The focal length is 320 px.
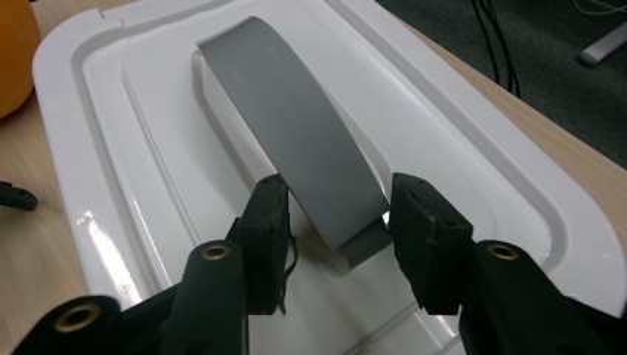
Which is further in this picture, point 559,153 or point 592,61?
point 592,61

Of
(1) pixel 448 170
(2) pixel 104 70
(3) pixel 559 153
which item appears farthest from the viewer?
(3) pixel 559 153

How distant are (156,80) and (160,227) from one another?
112 millimetres

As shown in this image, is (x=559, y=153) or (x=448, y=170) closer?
(x=448, y=170)

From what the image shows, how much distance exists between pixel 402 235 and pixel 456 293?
0.067 ft

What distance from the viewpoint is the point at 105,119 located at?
0.210 m

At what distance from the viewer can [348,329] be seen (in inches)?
6.08

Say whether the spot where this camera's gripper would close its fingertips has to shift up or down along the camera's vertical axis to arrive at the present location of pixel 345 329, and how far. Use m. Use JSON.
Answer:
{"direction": "down", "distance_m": 0.067}

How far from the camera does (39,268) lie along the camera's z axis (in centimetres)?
23.5

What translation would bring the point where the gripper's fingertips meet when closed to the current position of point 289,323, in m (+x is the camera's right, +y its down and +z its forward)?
(-0.020, 0.064, 0.042)

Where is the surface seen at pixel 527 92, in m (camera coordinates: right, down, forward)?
(0.795, -0.315, 1.183)

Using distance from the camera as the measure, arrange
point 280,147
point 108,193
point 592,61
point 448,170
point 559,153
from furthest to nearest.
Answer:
1. point 592,61
2. point 559,153
3. point 448,170
4. point 108,193
5. point 280,147

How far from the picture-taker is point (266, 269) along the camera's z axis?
7.6 cm

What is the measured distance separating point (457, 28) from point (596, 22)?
0.620 m

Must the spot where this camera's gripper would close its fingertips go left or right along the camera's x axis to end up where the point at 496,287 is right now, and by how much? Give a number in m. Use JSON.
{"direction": "right", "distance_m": 0.024}

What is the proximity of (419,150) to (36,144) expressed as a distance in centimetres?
32.9

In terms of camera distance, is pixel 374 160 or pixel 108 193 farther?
pixel 374 160

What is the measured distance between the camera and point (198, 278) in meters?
0.060

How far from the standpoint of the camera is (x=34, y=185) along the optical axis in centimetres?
26.8

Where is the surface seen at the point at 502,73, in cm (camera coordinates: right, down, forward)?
(72.7, -40.0, 122.8)

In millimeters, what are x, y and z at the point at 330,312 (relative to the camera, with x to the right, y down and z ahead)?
(9, 67, 160)

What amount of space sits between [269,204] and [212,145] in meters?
0.134

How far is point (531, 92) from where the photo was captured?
1184 millimetres

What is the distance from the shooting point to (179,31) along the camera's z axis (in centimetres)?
25.2

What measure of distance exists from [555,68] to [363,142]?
1.439 m

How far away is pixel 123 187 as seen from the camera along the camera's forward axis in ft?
0.612

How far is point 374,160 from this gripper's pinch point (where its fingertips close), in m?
0.102
